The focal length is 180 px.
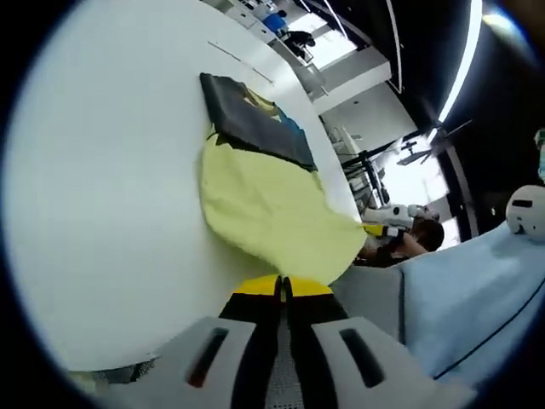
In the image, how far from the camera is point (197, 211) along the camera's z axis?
0.173 m

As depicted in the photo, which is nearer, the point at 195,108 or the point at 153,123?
the point at 153,123

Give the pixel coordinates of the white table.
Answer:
(102, 170)

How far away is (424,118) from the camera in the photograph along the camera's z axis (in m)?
3.092

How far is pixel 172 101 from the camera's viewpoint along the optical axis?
182 millimetres

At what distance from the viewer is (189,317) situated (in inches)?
4.73

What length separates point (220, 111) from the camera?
0.742 feet

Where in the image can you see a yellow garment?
(264,204)

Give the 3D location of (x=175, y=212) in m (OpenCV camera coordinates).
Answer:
(-0.102, 0.012, 0.153)

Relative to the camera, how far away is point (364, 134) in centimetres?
429.1

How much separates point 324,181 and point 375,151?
26.74 inches

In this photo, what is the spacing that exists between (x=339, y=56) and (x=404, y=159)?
14.498ft

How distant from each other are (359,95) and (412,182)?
9.408ft

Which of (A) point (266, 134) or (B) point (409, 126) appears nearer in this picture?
(A) point (266, 134)

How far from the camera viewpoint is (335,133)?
297.4 centimetres

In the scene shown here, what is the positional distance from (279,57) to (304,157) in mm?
932

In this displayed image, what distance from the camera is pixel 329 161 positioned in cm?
69.2

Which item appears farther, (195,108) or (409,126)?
(409,126)

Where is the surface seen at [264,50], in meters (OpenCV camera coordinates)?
(-0.084, -0.759, 0.676)
